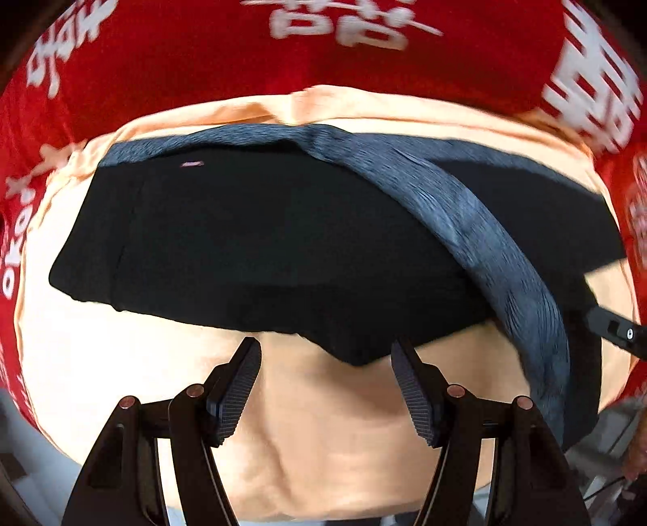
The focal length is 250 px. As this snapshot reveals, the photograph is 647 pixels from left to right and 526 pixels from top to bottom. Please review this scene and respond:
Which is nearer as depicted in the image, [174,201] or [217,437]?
[217,437]

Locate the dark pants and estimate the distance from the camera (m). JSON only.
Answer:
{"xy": [259, 243], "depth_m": 0.167}

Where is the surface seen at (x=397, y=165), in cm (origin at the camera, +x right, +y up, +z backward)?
(5.3, 8.1, -16.6)

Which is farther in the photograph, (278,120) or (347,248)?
(278,120)

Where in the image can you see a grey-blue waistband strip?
(485,251)

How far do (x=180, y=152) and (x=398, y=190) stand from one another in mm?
201

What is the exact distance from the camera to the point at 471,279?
0.533ft

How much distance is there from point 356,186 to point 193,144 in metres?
0.156

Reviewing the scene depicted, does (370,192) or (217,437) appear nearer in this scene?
(217,437)

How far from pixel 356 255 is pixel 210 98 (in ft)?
0.800

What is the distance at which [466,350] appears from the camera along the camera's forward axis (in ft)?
0.518

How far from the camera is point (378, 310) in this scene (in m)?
0.160

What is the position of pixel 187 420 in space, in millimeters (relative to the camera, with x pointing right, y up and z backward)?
(-41, -42, -57)

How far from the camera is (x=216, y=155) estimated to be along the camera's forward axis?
18.8cm

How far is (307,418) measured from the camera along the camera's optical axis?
142 millimetres

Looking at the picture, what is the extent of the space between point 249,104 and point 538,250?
1.070 ft

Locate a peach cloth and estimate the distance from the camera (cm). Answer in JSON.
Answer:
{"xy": [307, 437], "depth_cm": 13.8}

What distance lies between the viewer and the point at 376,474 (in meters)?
0.131

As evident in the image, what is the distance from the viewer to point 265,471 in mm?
127

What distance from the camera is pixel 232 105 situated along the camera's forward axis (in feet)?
0.678
